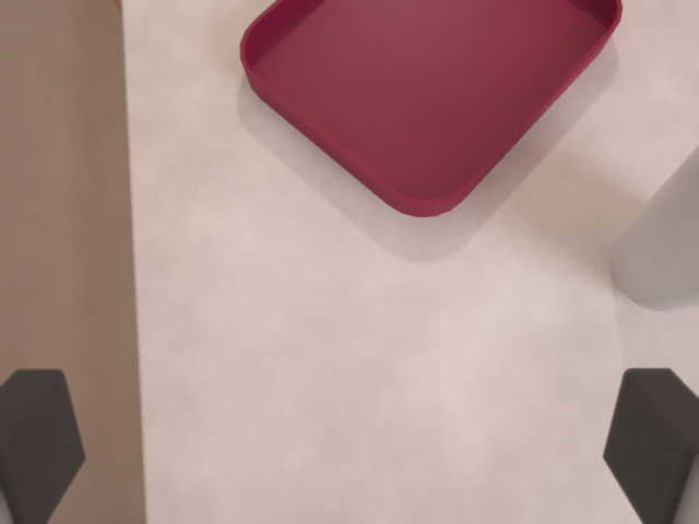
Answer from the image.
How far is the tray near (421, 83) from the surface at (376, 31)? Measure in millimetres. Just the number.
41
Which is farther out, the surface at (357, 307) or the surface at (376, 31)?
surface at (376, 31)
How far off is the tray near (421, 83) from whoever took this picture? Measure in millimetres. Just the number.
281
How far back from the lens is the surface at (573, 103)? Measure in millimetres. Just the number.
278
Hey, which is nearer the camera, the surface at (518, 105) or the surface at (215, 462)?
surface at (215, 462)
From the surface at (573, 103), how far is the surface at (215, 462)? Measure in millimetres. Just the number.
251
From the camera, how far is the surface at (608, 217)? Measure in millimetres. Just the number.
260
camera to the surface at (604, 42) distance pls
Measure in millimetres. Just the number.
269
